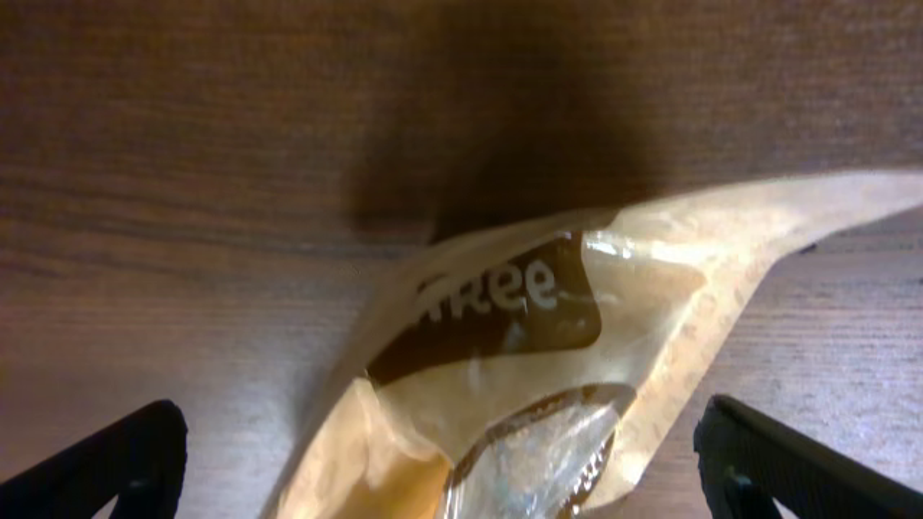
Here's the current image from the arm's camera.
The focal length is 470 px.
The off-center distance of the beige snack packet at pixel (540, 333) from the gripper centerline is 1.5 centimeters right.
The vertical component of the beige snack packet at pixel (540, 333)'s offset from the gripper axis, in the wrist image, is 2.2 centimeters up.
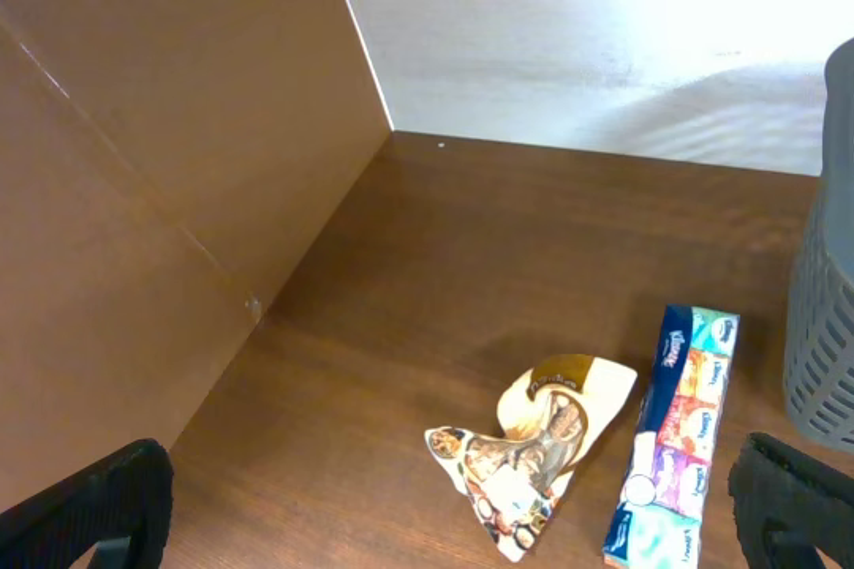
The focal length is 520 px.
The off-center distance of the beige snack packet at pixel (560, 403) from the gripper centerline is 8.6 centimeters right.
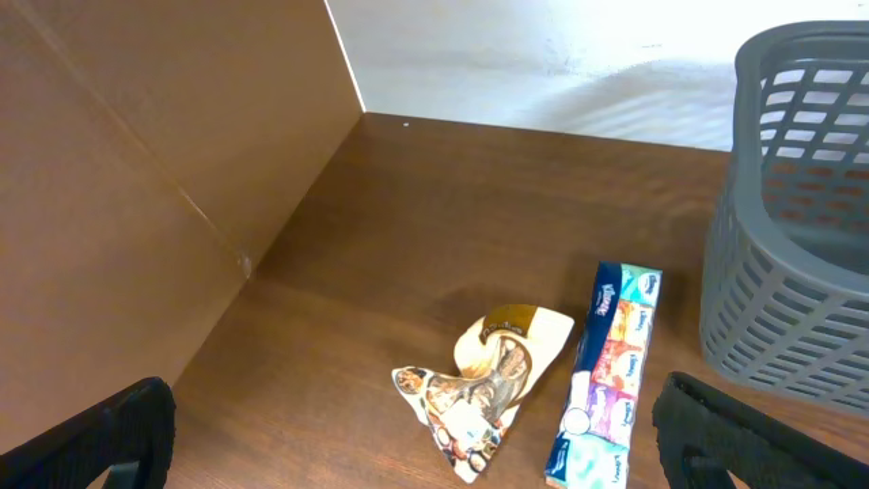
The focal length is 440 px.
The off-center distance of the beige snack packet at pixel (508, 347) from the gripper centerline is 8.6 centimeters right.
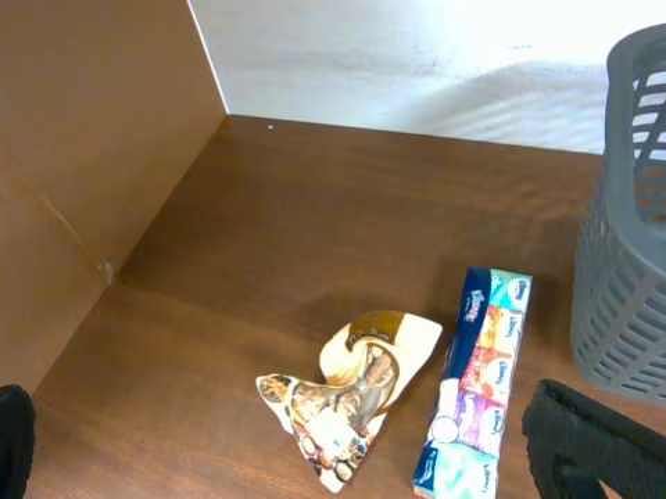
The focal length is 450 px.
The off-center distance of the beige snack packet at pixel (375, 354) from the gripper centerline is 8.6 centimeters right.
